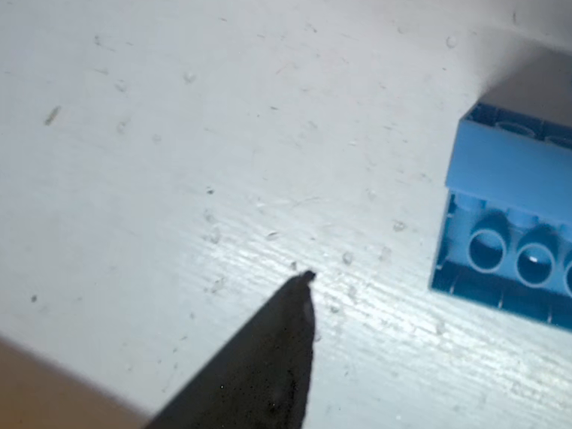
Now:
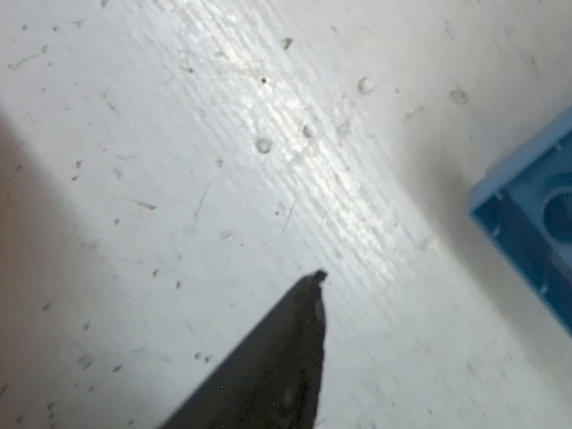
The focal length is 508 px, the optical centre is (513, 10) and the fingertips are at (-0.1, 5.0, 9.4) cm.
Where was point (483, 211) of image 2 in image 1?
[438, 281]
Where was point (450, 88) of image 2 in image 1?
[391, 224]
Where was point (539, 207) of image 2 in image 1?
[467, 255]
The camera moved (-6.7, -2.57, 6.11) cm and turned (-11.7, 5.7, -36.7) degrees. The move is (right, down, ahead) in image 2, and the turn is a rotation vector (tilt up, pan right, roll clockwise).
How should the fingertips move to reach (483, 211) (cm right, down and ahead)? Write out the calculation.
In image 1: (438, 281)
Lens distortion: small
Corrected for the turn = (438, 281) rotated by (11.7, -5.7, 36.7) degrees = (284, 65)
Disparity in x = 284 − 483 = -199 px
Pixels from centre = 284 − 513 = -229 px
Depth = (focal length × move right − pixels from centre × move ahead) ÷ disparity = (508 × (-6.7) − (-229) × 6.11) ÷ (-199) = (-3403.6 − (-1399.19)) ÷ (-199) = -2004.41 ÷ (-199) = 10.1 cm
Right of the camera ≈ -0.6 cm
Down from the camera ≈ 3.8 cm
From the fingertips = (right, down, depth) − fingertips = (-0.6, 3.8, 10.1) − (-0.1, 5.0, 9.4) = (-0.5, -1.2, 0.7) cm
Would closing now pinch that exact spot? maybe
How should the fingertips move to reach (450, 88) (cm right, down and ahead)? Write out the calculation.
In image 1: (391, 224)
Lens distortion: small
Corrected for the turn = (391, 224) rotated by (11.7, -5.7, 36.7) degrees = (273, -5)
Disparity in x = 273 − 450 = -177 px
Pixels from centre = 273 − 513 = -240 px
Depth = (focal length × move right − pixels from centre × move ahead) ÷ disparity = (508 × (-6.7) − (-240) × 6.11) ÷ (-177) = (-3403.6 − (-1466.4)) ÷ (-177) = -1937.2 ÷ (-177) = 10.9 cm
Right of the camera = (x − centre x) × depth ÷ focal length = (450 − 513) × 10.9 ÷ 508 = -1.4 cm
Down from the camera = (y − centre y) × depth ÷ focal length = (88 − 10) × 10.9 ÷ 508 = 1.7 cm
From the fingertips = (right, down, depth) − fingertips = (-1.4, 1.7, 10.9) − (-0.1, 5.0, 9.4) = (-1.3, -3.3, 1.5) cm
Would closing now pinch that exact spot? no
